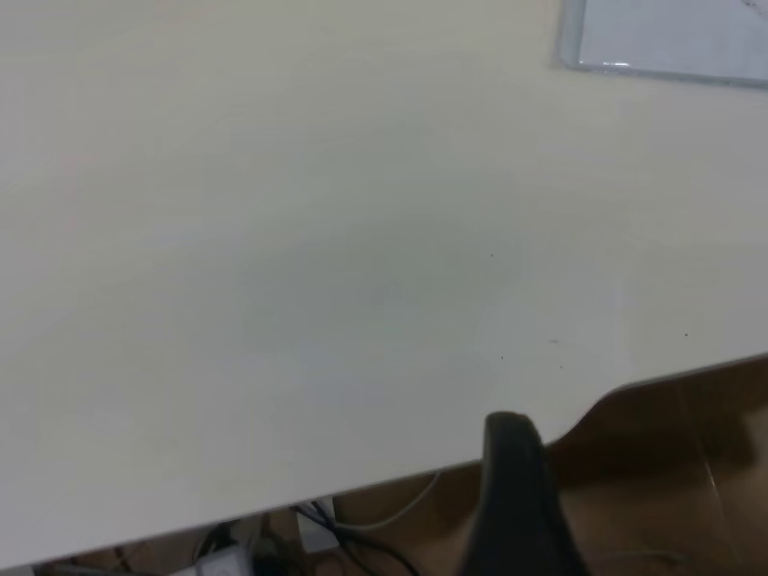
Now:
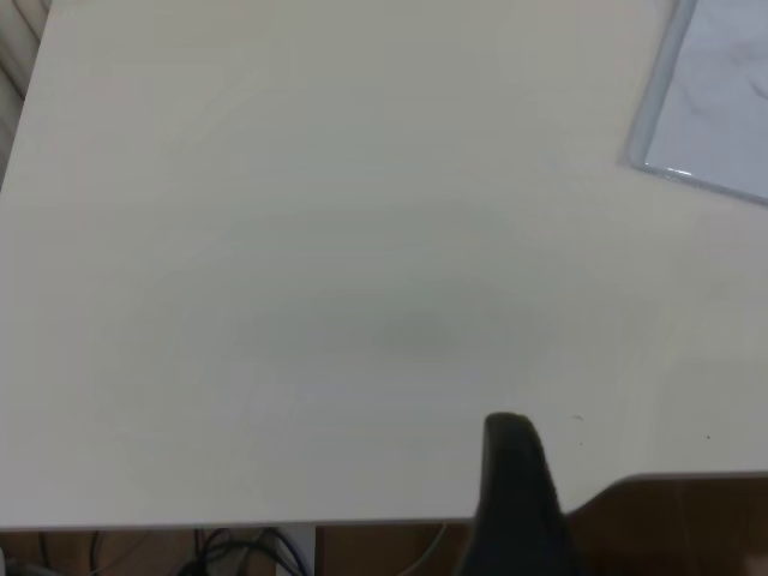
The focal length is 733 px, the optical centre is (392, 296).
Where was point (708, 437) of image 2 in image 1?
[689, 330]
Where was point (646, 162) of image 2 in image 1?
[580, 60]
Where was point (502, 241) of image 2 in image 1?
[449, 175]
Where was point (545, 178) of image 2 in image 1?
[480, 98]
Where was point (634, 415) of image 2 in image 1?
[613, 324]
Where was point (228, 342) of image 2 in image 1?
[194, 338]
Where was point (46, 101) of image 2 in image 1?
out of view
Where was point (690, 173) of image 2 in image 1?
[627, 64]
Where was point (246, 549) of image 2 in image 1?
hidden
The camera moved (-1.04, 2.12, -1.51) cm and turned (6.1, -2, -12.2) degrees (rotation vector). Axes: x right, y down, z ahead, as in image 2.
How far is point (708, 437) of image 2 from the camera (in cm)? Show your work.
Same point in image 1: (689, 330)
Lens distortion: small
Without the rotation = (689, 330) rotated by (-6.1, 2, 12.2) degrees = (701, 476)
Shift in y = 476 - 437 = 39 px
Pixels from centre = 476 - 296 = 180 px
Depth = (focal length · move down - pixels from centre · move ahead) / shift = (733 · 2.12 - 180 · (-1.51)) / 39 = (1553.96 - (-271.8)) / 39 = 1825.76 / 39 = 46.8 cm
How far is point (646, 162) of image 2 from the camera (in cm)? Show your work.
Same point in image 1: (580, 60)
Lens distortion: small
Without the rotation = (580, 60) rotated by (-6.1, 2, 12.2) degrees = (639, 188)
Shift in y = 188 - 162 = 26 px
Pixels from centre = 188 - 296 = -108 px
Depth = (focal length · move down - pixels from centre · move ahead) / shift = (733 · 2.12 - (-108) · (-1.51)) / 26 = (1553.96 - 163.08) / 26 = 1390.88 / 26 = 53.5 cm
